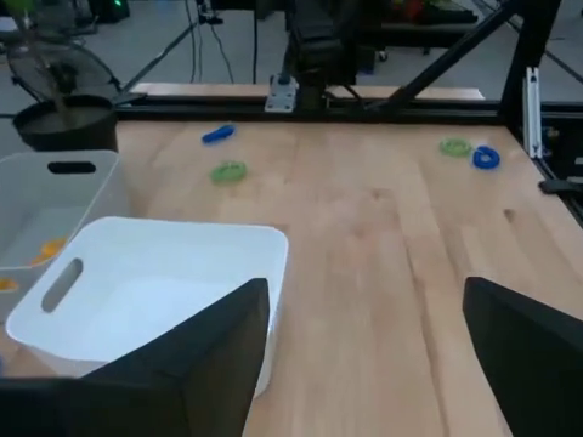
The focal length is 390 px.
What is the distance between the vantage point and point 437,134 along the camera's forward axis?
658 mm

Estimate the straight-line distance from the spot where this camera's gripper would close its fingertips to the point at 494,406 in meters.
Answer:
0.271

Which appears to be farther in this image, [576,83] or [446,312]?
[576,83]

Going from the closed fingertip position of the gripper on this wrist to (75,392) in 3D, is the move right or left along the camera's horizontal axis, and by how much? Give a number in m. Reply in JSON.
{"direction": "left", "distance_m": 0.041}

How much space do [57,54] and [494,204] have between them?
8.361 ft

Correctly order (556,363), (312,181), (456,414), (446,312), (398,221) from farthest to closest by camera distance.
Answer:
(312,181) → (398,221) → (446,312) → (456,414) → (556,363)

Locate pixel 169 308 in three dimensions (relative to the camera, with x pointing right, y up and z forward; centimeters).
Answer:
(-11.7, -8.8, 39.1)

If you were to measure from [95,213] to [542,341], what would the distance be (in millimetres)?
420

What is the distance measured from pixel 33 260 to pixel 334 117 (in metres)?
0.486

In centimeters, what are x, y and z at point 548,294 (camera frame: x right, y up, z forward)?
(26.7, -7.9, 38.4)

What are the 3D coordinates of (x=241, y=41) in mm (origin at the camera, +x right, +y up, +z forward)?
(-382, 1360, 3077)

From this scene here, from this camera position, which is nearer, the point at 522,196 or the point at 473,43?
the point at 522,196

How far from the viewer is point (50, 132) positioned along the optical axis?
1.591 feet

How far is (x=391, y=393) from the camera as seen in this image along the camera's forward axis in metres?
0.312

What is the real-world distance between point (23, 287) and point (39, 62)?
10.85 inches

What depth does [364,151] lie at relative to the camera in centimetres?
61.9

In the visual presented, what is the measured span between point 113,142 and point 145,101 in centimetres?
22.9

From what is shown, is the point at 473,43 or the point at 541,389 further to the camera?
the point at 473,43

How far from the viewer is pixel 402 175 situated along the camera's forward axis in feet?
1.848

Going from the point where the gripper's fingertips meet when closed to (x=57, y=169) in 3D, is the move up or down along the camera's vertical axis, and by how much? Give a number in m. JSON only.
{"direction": "up", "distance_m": 0.079}

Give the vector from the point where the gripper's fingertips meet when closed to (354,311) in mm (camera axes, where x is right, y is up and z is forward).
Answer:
(42, -71, 274)

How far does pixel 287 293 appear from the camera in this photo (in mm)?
406

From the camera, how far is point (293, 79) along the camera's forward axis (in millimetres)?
766

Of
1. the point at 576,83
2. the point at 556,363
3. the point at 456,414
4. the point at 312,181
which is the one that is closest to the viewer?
the point at 556,363

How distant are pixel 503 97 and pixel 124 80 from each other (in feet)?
8.940

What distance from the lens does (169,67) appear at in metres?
2.936

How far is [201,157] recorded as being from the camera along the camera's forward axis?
62.0 centimetres
